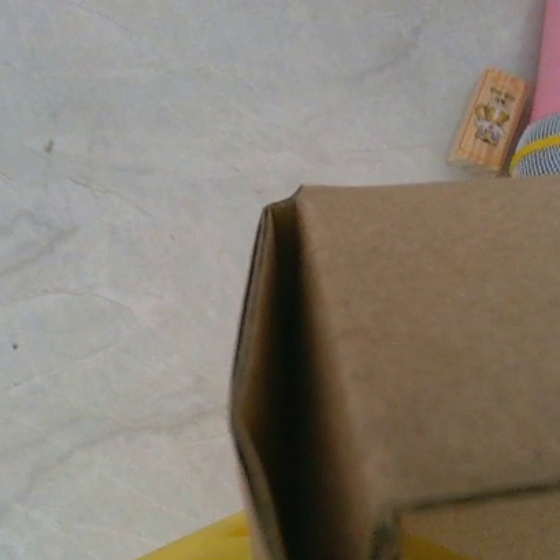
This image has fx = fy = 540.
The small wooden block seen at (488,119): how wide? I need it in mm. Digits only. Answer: 31
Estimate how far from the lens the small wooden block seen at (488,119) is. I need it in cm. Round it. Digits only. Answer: 31
